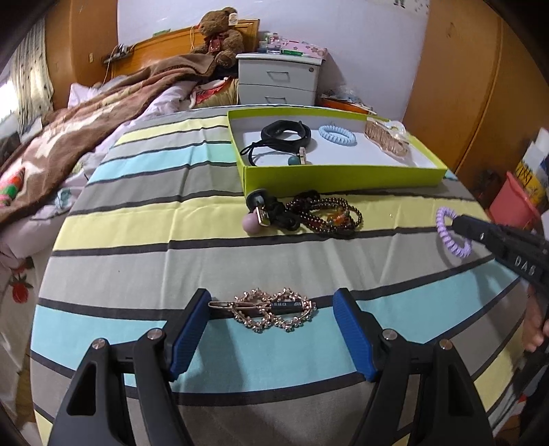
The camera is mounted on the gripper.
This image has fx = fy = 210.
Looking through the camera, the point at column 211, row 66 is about 31.4 inches away.
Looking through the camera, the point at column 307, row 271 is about 5.4 inches away.
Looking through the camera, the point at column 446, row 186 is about 9.2 inches away.
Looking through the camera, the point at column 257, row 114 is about 9.7 inches away.
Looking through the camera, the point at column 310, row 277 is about 5.3 inches away.
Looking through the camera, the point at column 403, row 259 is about 5.9 inches away.
